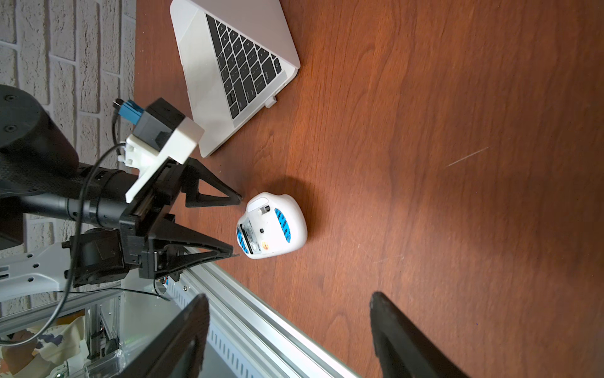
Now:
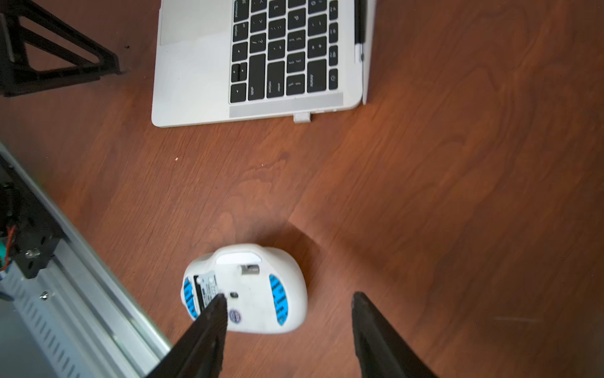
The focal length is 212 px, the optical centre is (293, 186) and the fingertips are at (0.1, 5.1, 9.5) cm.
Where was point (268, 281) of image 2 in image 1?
[275, 213]
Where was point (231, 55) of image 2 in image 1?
[224, 91]
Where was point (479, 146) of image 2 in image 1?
[385, 42]
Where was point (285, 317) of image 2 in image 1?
[289, 235]
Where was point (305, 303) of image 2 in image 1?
[303, 222]
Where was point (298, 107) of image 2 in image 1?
[265, 97]
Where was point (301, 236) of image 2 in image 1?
[296, 181]
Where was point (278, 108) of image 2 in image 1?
[256, 105]
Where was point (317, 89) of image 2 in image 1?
[271, 78]
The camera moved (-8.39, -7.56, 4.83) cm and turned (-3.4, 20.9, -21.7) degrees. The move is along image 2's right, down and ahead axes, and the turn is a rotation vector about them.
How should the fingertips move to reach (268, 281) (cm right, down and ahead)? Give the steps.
In image 1: (275, 213)
Lens distortion: small
Without the rotation = (275, 213) rotated by (3.4, -20.9, 21.7) degrees = (185, 178)
Disparity in y = 178 - 281 = -103 px
Pixels from centre = 178 - 186 = -8 px
Depth = (focal length · move down - pixels from centre · move ahead) / disparity = (212 · (-7.56) - (-8) · 4.83) / (-103) = (-1602.72 - (-38.64)) / (-103) = -1564.08 / (-103) = 15.2 cm
Right of the camera ≈ -1.8 cm
Down from the camera ≈ 6.3 cm
Offset = (right, down, depth) - fingertips = (-1.8, 6.3, 15.2) - (0.1, 5.1, 9.5) = (-1.9, 1.2, 5.7) cm
Between the fingers? no
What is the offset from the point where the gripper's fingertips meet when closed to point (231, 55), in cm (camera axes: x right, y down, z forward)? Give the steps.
In image 1: (224, 91)
Lens distortion: small, but non-square pixels can throw off triangulation
Estimated depth ≈ 21.1 cm
Right of the camera ≈ -6.1 cm
Down from the camera ≈ -12.1 cm
Offset = (right, down, depth) - fingertips = (-6.1, -12.1, 21.1) - (0.1, 5.1, 9.5) = (-6.2, -17.2, 11.6) cm
Between the fingers? no
